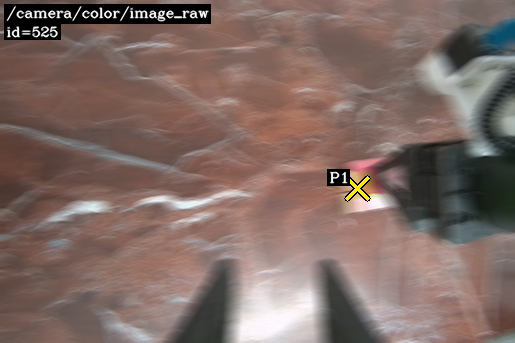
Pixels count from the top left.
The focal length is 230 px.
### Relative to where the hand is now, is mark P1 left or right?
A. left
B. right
B. right

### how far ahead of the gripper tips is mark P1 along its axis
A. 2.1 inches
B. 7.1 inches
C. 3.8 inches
B. 7.1 inches

